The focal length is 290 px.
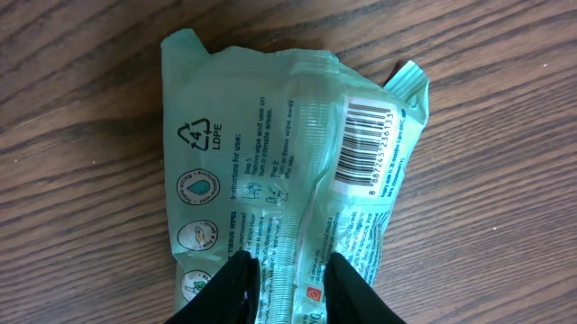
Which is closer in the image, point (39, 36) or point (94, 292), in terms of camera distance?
point (39, 36)

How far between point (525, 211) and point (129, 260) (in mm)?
176

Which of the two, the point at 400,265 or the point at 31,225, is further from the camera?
the point at 400,265

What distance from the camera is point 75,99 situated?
0.309 ft

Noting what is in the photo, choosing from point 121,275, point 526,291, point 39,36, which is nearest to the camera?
point 39,36

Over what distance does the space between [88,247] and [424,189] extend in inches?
5.56

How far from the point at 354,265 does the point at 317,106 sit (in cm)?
5.6

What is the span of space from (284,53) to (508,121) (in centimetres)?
8.9

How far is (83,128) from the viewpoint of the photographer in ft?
0.324

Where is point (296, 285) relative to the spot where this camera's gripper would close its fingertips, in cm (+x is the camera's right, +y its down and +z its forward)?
(0.3, 0.9, 0.6)

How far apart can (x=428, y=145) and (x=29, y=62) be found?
0.449ft

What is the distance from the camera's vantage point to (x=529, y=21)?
0.310ft

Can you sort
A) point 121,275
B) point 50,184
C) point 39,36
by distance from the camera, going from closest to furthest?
point 39,36, point 50,184, point 121,275

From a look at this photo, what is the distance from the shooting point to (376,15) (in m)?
0.090

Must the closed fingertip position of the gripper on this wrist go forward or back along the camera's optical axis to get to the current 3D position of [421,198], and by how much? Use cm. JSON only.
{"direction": "forward", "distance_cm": 2.8}

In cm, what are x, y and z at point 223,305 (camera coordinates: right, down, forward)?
(-1.4, 3.0, 6.1)

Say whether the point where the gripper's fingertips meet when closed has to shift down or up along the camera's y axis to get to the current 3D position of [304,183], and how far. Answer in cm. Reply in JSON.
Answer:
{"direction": "up", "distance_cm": 2.8}

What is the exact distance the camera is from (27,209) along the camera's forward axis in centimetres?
11.0

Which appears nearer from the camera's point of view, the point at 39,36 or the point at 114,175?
the point at 39,36

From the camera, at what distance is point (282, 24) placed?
3.53 inches

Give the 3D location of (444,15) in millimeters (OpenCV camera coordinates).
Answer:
(49, -47, 92)

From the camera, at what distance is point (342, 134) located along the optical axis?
8.3cm

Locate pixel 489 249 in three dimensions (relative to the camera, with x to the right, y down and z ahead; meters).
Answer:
(0.096, 0.042, 0.140)

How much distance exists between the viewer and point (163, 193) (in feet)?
0.369

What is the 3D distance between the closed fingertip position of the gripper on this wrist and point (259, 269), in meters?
0.010

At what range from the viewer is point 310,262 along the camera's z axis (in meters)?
0.097

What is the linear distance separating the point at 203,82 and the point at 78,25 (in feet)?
0.144
